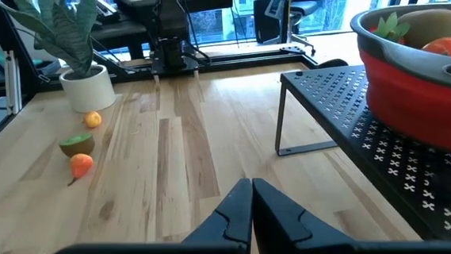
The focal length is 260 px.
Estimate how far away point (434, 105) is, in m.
0.167
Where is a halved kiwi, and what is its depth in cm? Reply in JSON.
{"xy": [79, 144], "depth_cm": 40.9}
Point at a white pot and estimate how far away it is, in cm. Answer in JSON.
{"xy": [90, 91], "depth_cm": 54.1}
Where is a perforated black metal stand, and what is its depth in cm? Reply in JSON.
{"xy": [319, 146], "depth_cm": 43.2}
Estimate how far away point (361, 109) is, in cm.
26.0
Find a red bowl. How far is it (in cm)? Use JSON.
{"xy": [435, 107], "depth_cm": 16.8}
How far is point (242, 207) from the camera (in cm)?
7.6
